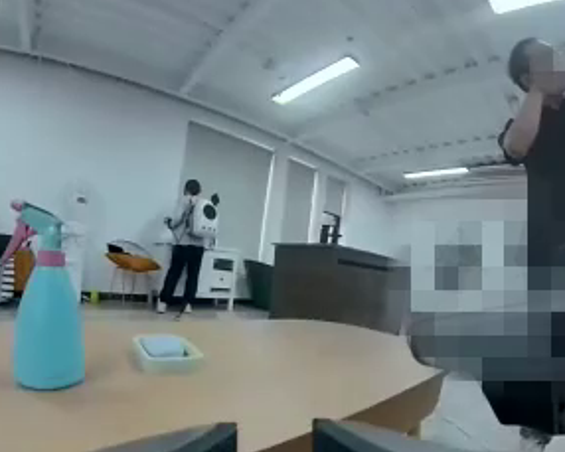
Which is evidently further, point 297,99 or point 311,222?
point 311,222

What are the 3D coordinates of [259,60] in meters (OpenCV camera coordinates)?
(-0.241, -1.847, 3.193)

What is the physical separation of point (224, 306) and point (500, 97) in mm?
4242

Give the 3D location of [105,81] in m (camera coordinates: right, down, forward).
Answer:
(-2.078, -1.798, 3.203)

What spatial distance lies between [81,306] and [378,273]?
2702 mm

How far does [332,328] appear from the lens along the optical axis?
0.80m

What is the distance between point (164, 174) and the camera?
3660 millimetres

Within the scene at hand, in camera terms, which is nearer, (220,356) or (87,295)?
(220,356)

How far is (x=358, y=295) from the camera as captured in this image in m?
1.50

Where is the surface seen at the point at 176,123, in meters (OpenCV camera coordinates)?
(-1.366, -1.377, 3.800)

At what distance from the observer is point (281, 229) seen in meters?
4.92

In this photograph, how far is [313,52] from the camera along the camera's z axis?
2.98 m

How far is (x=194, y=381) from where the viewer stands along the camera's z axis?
31.6 centimetres

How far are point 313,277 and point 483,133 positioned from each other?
3.97 meters

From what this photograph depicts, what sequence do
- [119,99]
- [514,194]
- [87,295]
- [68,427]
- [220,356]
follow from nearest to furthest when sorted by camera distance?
[68,427] → [220,356] → [87,295] → [119,99] → [514,194]

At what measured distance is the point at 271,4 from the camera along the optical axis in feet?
7.16

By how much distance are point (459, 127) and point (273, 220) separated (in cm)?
307.1

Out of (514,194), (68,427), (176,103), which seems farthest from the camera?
(514,194)

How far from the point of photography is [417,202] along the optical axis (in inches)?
225.42

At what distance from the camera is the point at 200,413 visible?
0.24m

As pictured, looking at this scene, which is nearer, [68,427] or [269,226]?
[68,427]

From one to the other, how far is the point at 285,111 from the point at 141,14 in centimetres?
229.8

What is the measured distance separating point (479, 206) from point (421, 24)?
354.3cm
